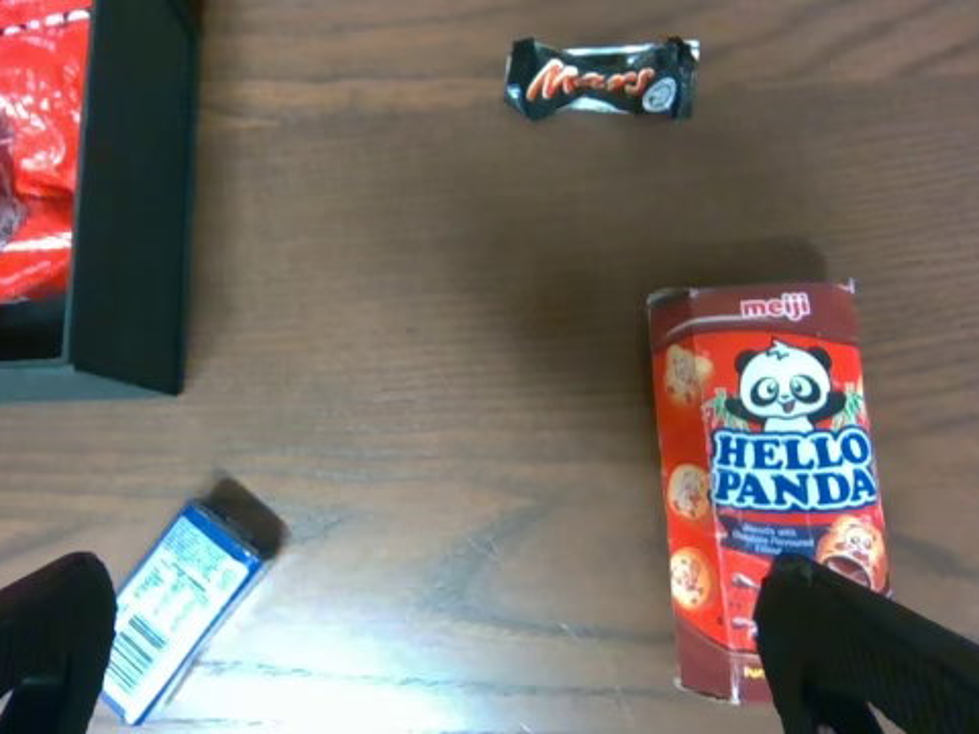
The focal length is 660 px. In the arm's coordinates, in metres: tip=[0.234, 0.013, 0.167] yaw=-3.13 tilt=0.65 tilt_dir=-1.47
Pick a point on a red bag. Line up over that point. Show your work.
Red bag: at (1, 47)
Where the gripper would land: (463, 544)
Gap right in the image ≈ -0.179 m
Gap up in the image ≈ 0.189 m
Image right, in the arm's axes = (cos(yaw), sin(yaw)) = (cos(-3.13), sin(-3.13)) = (-1.000, -0.012)
Image up, in the arm's axes = (-sin(yaw), cos(yaw)) = (0.012, -1.000)
Move = gap right × image right + gap up × image up = -0.179 × (-1.000, -0.012) + 0.189 × (0.012, -1.000) = (0.181, -0.187) m
Goal = tip + move = (0.234, 0.013) + (0.181, -0.187) = (0.415, -0.174) m
Length of the move = √(0.181² + (-0.187)²) = 0.260 m
Already lined up (within 0.02 m)? 0.260 ≥ 0.02, so no
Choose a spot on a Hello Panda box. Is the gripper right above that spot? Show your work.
Hello Panda box: at (761, 416)
Where the gripper would land: (463, 544)
Gap right in the image ≈ 0.105 m
Gap up in the image ≈ 0.046 m
Image right, in the arm's axes = (cos(yaw), sin(yaw)) = (cos(-3.13), sin(-3.13)) = (-1.000, -0.012)
Image up, in the arm's axes = (-sin(yaw), cos(yaw)) = (0.012, -1.000)
Move = gap right × image right + gap up × image up = 0.105 × (-1.000, -0.012) + 0.046 × (0.012, -1.000) = (-0.104, -0.047) m
Goal = tip + move = (0.234, 0.013) + (-0.104, -0.047) = (0.130, -0.034) m
Length of the move = √((-0.104)² + (-0.047)²) = 0.114 m
Lined up (within 0.02 m)? 0.114 ≥ 0.02, so no
